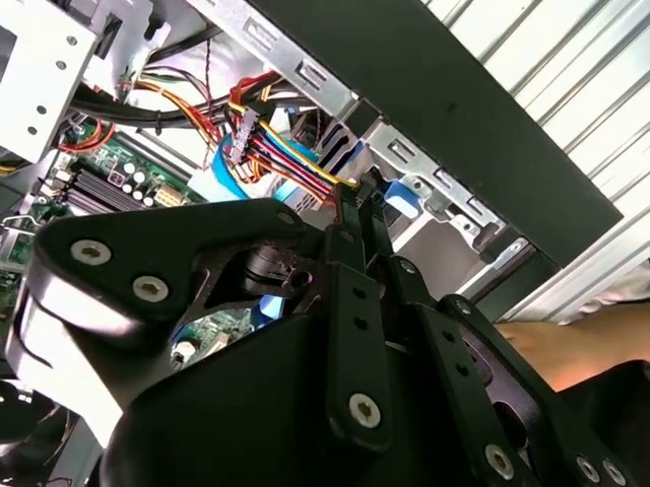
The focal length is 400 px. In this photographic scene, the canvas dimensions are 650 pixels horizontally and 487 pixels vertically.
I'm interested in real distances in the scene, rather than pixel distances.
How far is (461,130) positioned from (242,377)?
129 mm

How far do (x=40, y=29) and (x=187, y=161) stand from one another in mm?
188

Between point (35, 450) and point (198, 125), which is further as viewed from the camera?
point (35, 450)

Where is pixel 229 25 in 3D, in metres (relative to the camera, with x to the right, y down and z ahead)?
(-0.032, -0.073, 0.135)

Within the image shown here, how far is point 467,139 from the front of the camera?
158mm

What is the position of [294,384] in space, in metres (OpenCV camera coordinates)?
(-0.005, 0.026, 0.072)

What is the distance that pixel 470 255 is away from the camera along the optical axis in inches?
9.07

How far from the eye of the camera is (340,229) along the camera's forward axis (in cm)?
12.3

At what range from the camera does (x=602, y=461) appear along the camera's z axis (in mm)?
84

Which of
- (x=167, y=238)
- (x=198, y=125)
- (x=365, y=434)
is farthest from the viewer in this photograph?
(x=198, y=125)

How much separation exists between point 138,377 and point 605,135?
0.412 metres

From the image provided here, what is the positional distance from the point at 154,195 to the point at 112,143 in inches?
1.93

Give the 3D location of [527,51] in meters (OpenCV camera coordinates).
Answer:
(0.158, -0.148, 0.309)

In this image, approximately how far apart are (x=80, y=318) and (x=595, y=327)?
534 millimetres

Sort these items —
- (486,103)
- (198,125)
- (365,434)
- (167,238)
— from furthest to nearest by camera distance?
(198,125) > (486,103) > (167,238) > (365,434)

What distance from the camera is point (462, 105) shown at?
15.0cm

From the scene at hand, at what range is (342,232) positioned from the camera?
12.3cm

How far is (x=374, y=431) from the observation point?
6.2 cm

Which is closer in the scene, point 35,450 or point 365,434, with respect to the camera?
point 365,434

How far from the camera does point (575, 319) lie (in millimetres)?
469

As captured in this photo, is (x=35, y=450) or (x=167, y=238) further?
(x=35, y=450)

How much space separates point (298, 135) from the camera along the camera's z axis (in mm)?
301

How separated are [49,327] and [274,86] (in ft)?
0.663
